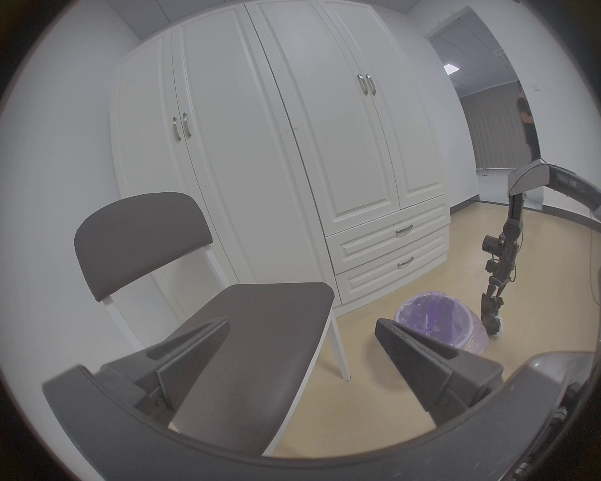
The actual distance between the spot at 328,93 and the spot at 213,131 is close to 47.7 centimetres.
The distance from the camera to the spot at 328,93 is 51.1 centimetres.
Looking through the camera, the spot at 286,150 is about 55.3 centimetres away.
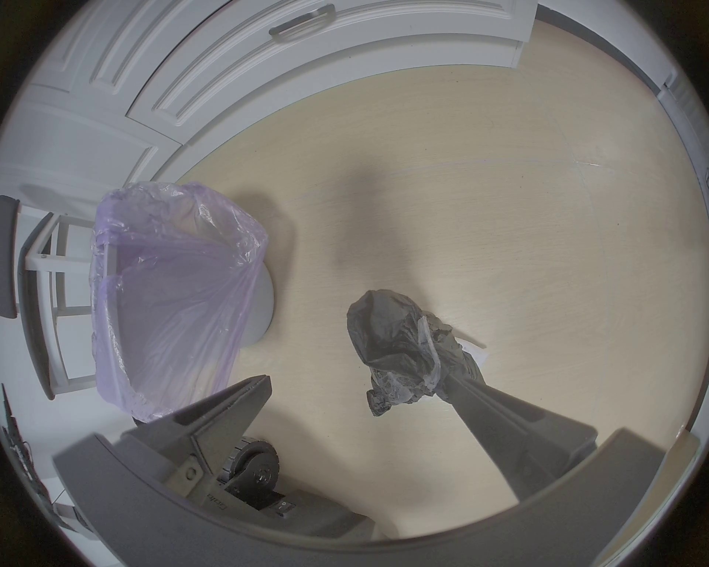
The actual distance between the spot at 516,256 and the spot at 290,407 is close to 43.3 centimetres.
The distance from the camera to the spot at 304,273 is 29.8 centimetres.
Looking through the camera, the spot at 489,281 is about 22.2 centimetres away.
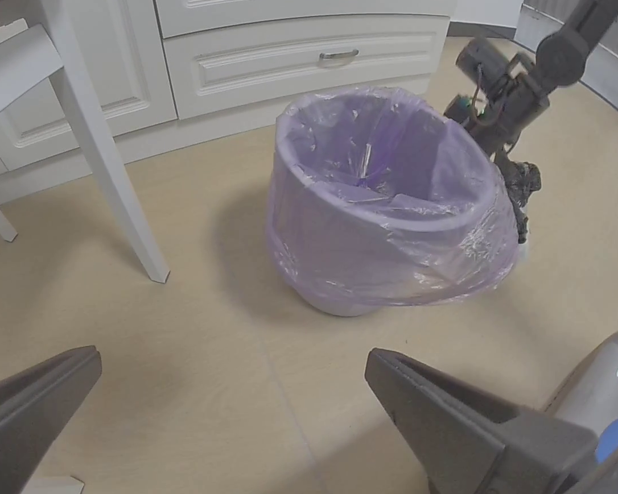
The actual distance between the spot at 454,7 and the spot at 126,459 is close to 119.2 centimetres.
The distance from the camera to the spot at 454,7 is 65.8 centimetres.
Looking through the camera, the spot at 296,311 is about 43.7 centimetres away.
